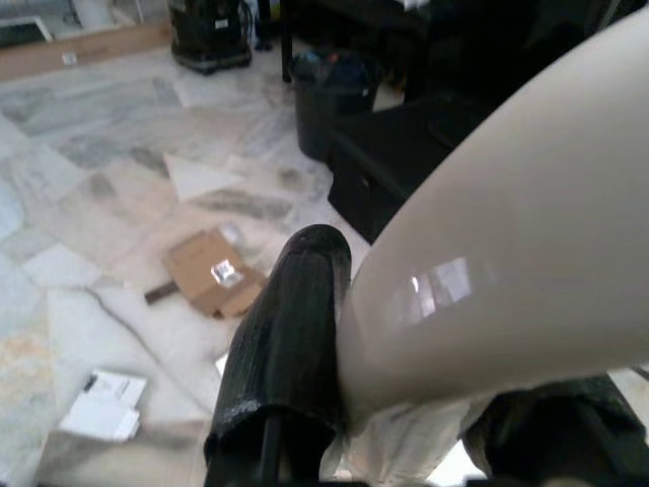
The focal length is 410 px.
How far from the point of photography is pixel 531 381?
0.073 m

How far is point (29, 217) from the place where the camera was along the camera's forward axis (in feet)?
3.534

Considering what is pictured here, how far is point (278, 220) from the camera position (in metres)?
1.104

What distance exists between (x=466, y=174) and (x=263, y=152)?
128.0 centimetres

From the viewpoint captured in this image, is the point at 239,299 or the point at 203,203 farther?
the point at 203,203

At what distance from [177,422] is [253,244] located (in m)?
0.443

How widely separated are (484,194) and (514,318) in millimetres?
20

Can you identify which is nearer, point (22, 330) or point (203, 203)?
point (22, 330)

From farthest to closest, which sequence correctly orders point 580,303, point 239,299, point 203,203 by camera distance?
1. point 203,203
2. point 239,299
3. point 580,303

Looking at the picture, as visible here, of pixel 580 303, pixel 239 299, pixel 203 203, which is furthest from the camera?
pixel 203 203

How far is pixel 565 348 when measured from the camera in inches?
2.52

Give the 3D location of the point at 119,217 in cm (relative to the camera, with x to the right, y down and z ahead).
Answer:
(-54.4, -6.0, 108.9)

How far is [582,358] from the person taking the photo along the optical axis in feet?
0.212

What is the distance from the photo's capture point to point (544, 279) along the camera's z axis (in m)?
0.060

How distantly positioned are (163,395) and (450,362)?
832 millimetres

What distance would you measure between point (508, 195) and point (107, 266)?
3.501 ft

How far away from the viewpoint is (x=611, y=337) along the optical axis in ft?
0.197

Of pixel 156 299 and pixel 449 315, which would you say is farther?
pixel 156 299

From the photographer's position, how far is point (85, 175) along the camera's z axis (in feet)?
3.947

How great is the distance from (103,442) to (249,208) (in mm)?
629

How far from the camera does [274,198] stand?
116.3 centimetres

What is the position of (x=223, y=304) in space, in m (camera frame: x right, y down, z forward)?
(-0.206, 0.131, 0.842)

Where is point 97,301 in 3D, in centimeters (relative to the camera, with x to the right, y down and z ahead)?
(-50.4, 13.6, 91.5)
